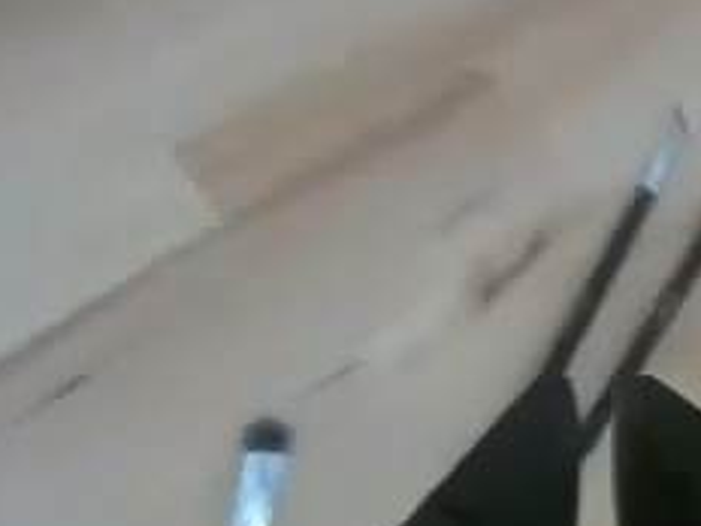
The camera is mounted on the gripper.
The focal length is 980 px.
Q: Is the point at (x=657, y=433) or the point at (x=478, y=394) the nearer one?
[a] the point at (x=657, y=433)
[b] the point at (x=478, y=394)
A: a
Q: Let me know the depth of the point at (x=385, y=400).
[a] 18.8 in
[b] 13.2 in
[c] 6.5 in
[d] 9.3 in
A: d
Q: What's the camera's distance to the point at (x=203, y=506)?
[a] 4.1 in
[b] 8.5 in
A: b
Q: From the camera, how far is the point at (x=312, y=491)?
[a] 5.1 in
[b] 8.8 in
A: b
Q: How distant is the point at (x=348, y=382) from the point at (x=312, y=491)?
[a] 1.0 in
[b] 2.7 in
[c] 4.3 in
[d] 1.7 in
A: a
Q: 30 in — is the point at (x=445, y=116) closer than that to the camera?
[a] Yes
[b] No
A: a
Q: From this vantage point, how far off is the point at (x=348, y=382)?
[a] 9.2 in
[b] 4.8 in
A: a
